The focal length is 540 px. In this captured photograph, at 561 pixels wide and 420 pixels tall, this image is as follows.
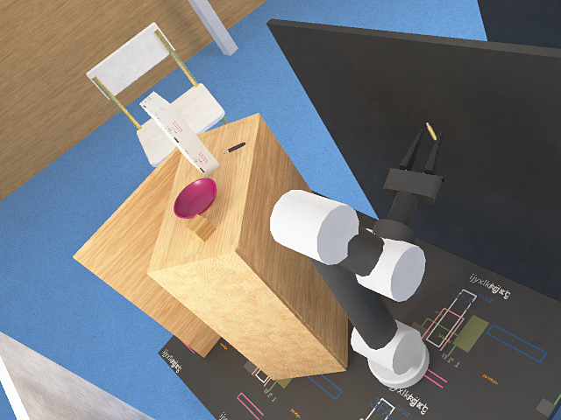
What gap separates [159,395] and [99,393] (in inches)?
34.70

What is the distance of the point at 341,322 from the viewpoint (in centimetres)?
129.5

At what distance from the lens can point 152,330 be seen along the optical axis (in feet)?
8.379

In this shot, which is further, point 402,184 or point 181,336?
point 181,336

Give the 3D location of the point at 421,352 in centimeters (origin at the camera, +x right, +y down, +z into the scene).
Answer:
(30.2, 30.6, 116.2)

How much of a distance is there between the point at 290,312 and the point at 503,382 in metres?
0.448

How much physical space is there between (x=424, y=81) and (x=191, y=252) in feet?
2.046

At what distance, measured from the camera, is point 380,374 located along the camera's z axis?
1174 mm

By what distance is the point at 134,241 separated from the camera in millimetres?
1233

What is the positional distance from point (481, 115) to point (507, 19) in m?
1.440

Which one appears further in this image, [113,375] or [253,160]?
[113,375]

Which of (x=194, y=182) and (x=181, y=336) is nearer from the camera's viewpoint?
(x=194, y=182)

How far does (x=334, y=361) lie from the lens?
1.226 metres

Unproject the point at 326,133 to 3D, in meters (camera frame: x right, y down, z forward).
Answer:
(0.243, -0.405, 2.858)

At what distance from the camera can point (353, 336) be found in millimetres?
1145

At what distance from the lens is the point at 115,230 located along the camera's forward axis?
46.97 inches

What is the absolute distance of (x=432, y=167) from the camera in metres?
1.002
